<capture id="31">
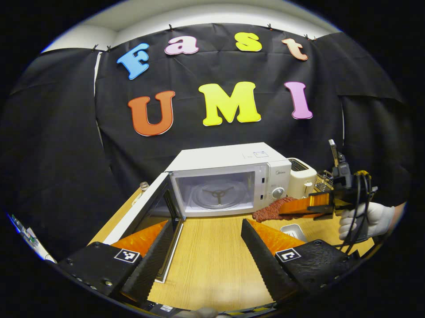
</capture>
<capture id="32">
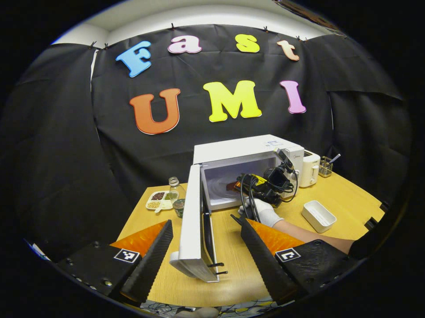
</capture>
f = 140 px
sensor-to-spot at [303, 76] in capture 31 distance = 65.2 cm
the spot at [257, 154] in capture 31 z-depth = 47.4 cm
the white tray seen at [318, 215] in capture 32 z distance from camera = 36.4 cm
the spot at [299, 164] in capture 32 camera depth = 44.9 cm
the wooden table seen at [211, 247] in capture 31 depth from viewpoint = 35.7 cm
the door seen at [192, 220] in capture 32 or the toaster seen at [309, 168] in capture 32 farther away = The toaster
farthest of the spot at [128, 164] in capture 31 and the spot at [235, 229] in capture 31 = The spot at [128, 164] in capture 31
